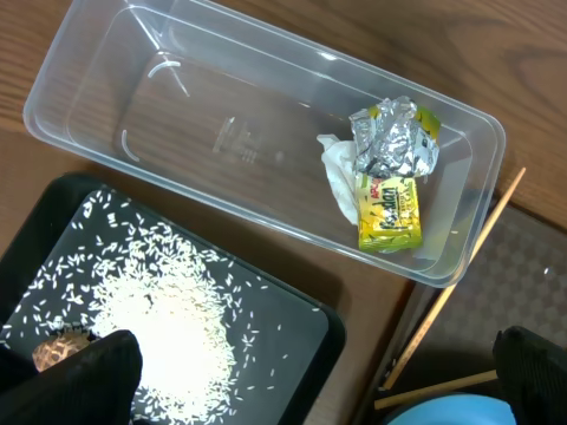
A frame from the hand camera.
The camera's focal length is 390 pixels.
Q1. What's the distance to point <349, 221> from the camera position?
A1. I'd say 35.6cm.

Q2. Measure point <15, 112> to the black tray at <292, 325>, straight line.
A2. Looks like 31.4cm.

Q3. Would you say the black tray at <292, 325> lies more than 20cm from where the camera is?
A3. Yes.

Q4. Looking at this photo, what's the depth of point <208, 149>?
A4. 36.3cm.

